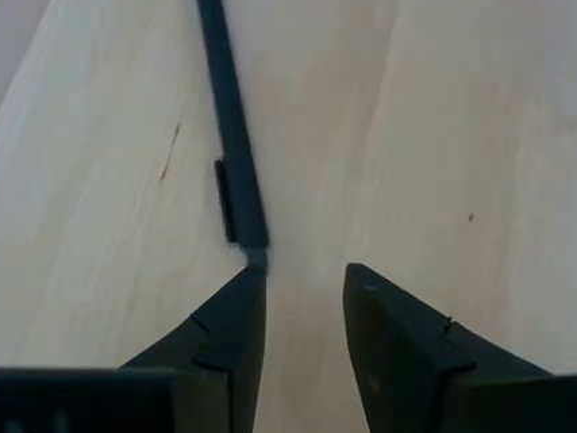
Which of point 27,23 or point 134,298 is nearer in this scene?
point 134,298

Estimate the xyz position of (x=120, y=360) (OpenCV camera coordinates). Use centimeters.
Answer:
(-5.2, 4.5, 13.3)

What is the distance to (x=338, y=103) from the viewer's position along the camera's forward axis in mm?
154

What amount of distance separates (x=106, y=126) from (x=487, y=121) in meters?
0.134

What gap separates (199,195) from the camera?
14.8 centimetres

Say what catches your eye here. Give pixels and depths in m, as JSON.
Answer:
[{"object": "black pen", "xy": [234, 125], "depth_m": 0.153}]

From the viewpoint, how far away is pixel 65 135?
15.8 centimetres

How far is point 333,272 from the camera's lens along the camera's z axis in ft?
0.450

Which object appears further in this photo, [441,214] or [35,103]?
[35,103]

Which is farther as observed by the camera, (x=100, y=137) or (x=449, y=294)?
(x=100, y=137)

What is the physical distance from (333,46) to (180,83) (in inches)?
2.29

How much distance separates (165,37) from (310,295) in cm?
11.4

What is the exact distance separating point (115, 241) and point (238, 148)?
5.2 cm

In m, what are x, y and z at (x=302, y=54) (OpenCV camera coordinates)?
(0.005, -0.059, 0.161)

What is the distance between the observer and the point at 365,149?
14.8 cm

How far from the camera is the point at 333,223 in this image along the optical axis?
0.465 feet

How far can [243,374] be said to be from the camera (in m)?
0.072

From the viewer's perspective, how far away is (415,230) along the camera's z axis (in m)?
0.139
